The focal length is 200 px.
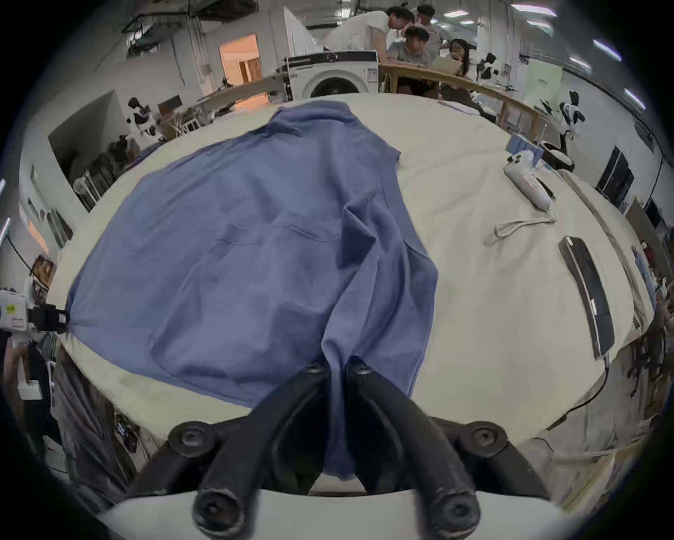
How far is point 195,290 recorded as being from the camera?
0.143 metres

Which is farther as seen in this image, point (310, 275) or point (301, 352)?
point (310, 275)

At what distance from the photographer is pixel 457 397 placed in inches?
3.82

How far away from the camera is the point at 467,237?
16.3 centimetres

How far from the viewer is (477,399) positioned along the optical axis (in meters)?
0.093

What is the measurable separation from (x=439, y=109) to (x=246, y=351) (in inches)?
32.42

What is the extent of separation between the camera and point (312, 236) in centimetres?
16.7

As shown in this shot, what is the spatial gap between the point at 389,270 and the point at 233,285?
0.393ft

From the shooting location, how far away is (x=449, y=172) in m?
0.225

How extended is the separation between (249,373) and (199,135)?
0.908 meters

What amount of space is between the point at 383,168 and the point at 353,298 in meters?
0.179

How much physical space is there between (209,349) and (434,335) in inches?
6.22

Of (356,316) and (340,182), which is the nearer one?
(356,316)

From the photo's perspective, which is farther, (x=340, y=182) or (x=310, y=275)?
(x=340, y=182)

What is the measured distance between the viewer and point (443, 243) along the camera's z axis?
6.33 inches

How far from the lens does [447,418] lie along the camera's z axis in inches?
3.57

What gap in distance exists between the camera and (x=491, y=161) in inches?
10.07

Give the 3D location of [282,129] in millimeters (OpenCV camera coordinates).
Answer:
(-101, -260, 301)

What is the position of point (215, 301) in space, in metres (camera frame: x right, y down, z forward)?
(-0.096, 0.025, 0.139)

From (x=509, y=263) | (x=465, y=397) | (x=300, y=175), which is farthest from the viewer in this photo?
(x=300, y=175)

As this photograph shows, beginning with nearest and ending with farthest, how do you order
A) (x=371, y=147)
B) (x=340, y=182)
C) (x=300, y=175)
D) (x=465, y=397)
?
1. (x=465, y=397)
2. (x=340, y=182)
3. (x=300, y=175)
4. (x=371, y=147)

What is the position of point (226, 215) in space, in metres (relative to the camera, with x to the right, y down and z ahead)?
(-0.128, -0.063, 0.204)

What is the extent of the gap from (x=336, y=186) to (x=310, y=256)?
97 millimetres
